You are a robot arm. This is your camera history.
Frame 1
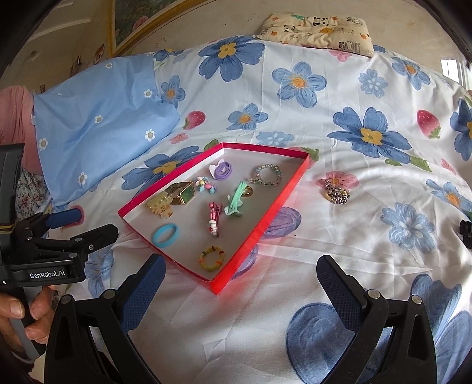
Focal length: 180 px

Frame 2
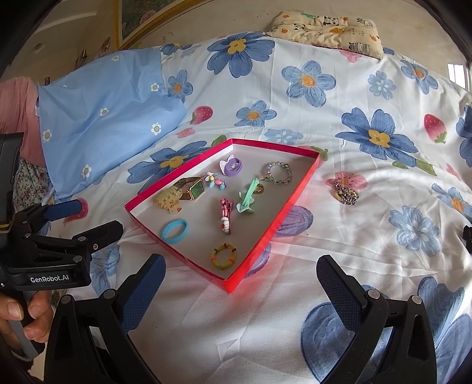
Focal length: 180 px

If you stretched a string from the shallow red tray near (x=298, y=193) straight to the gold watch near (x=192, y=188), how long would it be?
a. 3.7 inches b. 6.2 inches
b
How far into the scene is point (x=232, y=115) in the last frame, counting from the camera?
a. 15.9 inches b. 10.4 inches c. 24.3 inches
c
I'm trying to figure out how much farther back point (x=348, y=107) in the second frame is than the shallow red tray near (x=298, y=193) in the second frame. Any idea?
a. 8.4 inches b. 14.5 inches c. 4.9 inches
a
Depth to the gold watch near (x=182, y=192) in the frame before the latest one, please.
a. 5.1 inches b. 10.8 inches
b
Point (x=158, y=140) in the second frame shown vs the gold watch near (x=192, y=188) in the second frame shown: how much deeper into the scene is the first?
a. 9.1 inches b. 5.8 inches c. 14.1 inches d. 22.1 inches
c
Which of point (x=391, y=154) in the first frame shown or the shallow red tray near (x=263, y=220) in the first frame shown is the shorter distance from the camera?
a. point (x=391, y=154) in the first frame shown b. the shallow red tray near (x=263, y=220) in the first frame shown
b
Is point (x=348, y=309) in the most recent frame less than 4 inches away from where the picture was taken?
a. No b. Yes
b
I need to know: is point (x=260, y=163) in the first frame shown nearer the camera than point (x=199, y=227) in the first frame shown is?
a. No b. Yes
a
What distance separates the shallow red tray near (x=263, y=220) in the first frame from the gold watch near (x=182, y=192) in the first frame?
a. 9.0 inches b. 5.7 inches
b
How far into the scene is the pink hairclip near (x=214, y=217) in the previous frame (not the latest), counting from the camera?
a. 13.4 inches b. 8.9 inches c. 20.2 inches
b
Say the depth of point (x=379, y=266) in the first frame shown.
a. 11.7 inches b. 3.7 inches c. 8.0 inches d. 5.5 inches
d
